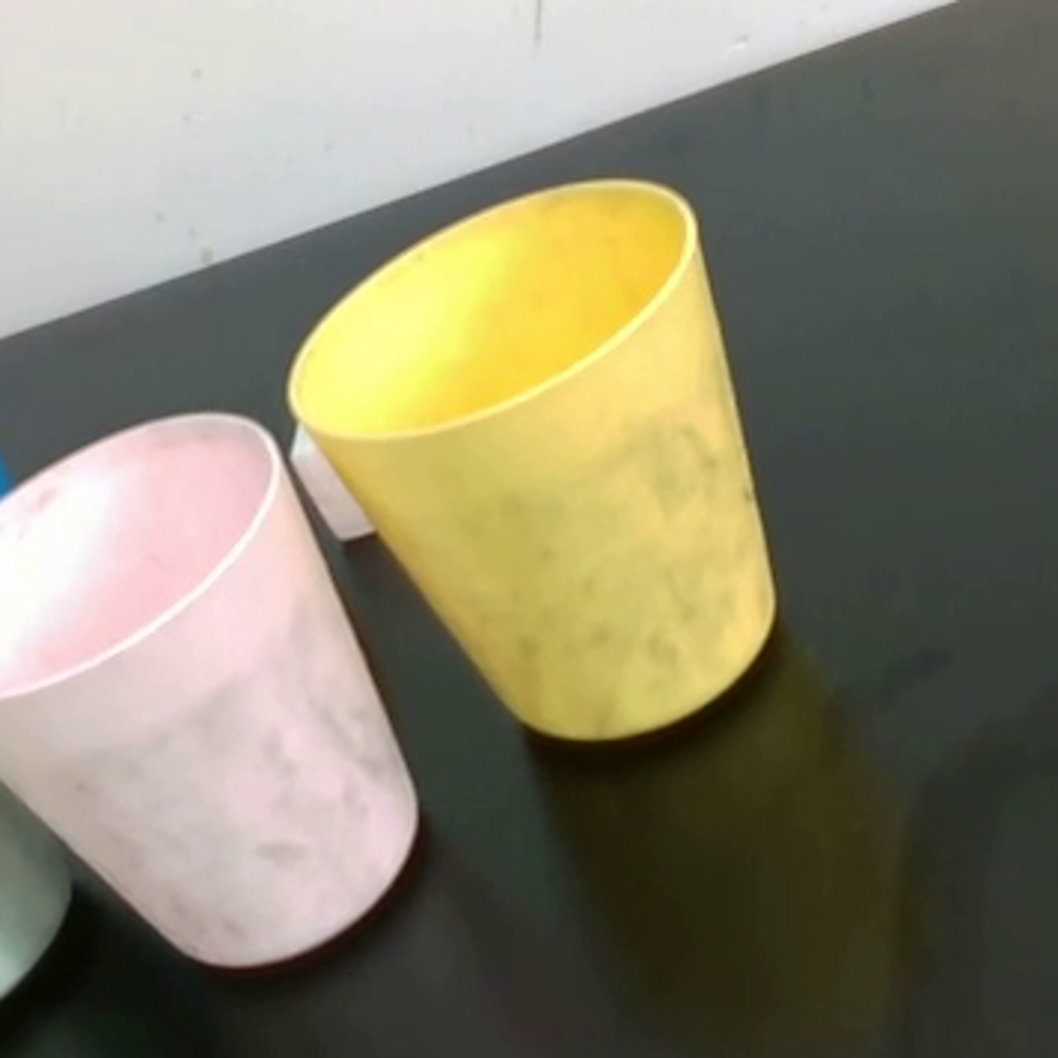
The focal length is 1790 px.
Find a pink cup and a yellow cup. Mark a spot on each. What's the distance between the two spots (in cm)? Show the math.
Pink cup: pixel (179, 687), depth ~ 27.9 cm
Yellow cup: pixel (566, 465), depth ~ 28.5 cm
Gap across the image ~ 7.0 cm
Depth gap = 28.5 - 27.9 = 0.6 cm
Distance = sqrt(gap across the image**2 + depth gap**2) = sqrt(7.0**2 + 0.6**2) = 7.0 cm
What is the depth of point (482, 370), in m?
0.349
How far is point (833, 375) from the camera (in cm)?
39.3
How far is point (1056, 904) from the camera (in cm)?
26.9
